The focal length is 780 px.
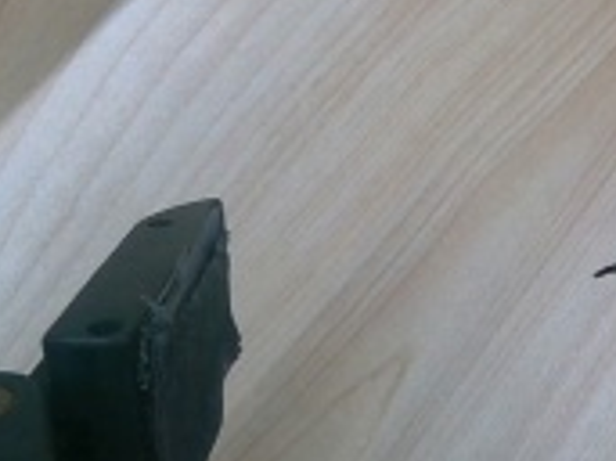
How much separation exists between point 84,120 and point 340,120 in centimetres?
6.2

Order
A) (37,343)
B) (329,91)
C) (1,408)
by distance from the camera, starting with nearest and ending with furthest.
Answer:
(1,408) < (37,343) < (329,91)

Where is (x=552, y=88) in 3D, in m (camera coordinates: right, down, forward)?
(0.067, -0.039, 0.209)

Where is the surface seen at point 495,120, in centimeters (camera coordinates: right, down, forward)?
(5.0, -2.9, 20.5)

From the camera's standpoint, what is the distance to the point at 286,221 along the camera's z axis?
192mm

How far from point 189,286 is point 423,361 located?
0.336ft

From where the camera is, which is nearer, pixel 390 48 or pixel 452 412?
pixel 452 412

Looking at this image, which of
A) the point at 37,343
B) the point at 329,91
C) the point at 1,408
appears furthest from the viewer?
the point at 329,91

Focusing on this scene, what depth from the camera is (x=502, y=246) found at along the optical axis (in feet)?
0.635

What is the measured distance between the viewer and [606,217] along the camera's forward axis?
19.8 cm

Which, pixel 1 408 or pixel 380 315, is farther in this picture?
pixel 380 315

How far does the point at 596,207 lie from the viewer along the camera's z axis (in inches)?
7.83

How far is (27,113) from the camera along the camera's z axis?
19.6cm

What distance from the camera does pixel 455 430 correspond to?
0.585 feet

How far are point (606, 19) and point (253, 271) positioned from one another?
0.123 meters

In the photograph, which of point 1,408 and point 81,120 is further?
point 81,120

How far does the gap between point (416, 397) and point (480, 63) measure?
9.2cm

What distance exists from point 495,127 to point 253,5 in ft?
0.233

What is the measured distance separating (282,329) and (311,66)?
0.070 m

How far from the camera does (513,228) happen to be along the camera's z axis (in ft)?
0.641

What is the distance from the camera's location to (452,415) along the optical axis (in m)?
0.179

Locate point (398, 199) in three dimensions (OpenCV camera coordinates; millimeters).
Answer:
(23, -8, 196)

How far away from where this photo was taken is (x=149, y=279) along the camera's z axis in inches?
3.56
